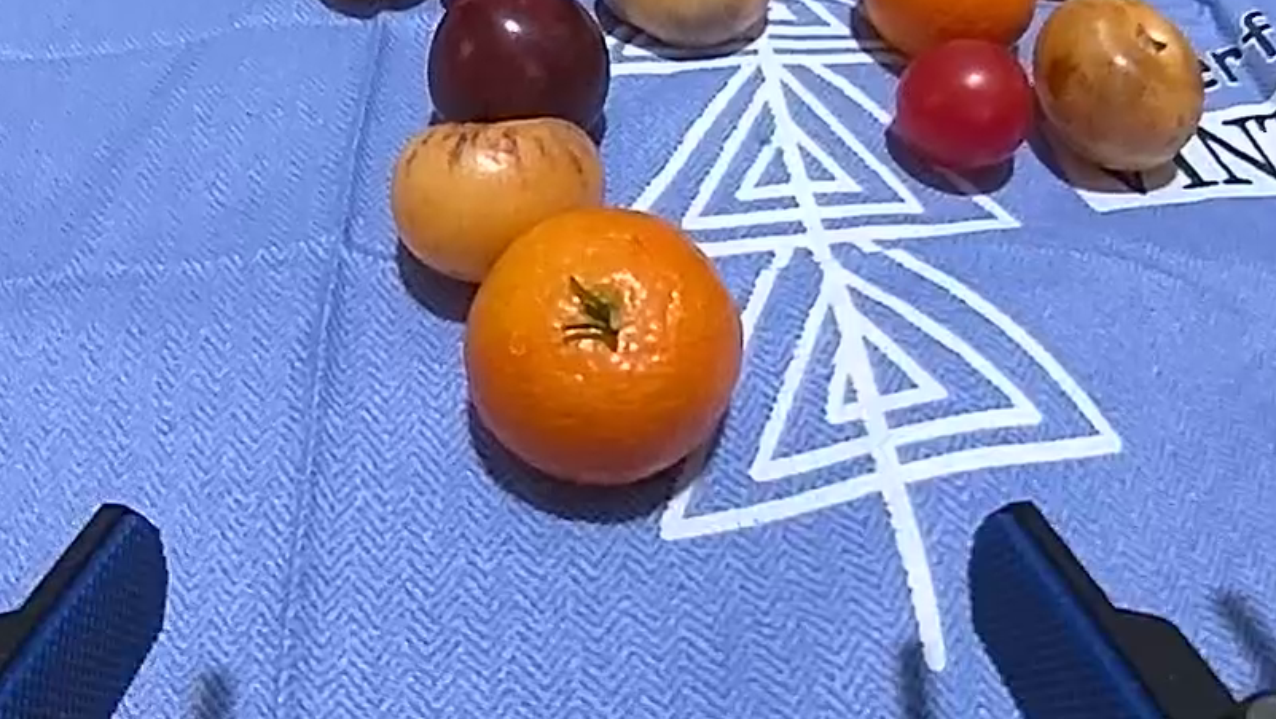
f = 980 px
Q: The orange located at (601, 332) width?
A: ~0.043 meters
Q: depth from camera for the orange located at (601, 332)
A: ~0.145 meters
